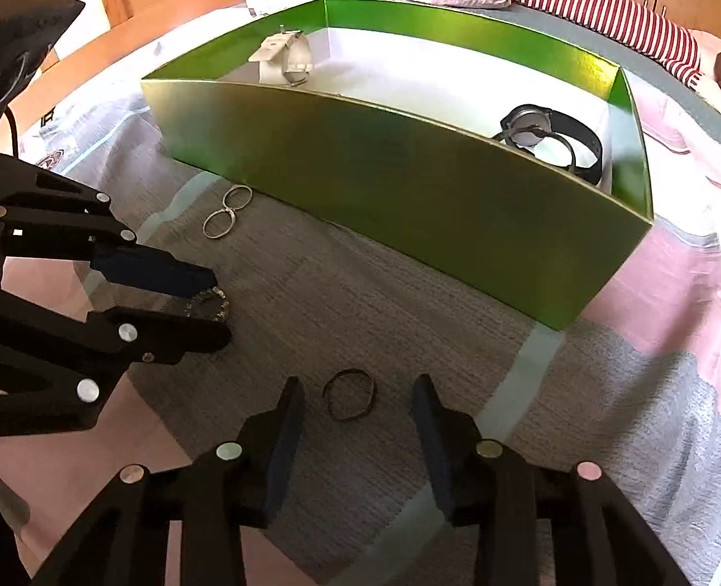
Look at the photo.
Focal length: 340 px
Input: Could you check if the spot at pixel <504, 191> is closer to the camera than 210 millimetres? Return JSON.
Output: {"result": true}
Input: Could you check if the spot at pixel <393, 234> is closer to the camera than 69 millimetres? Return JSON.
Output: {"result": false}
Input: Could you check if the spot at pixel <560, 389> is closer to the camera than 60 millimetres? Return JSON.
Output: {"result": false}
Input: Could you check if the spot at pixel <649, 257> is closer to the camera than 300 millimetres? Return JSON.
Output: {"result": true}
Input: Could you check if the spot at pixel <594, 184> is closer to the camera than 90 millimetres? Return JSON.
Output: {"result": false}
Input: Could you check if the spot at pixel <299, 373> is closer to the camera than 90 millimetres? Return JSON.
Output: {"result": false}
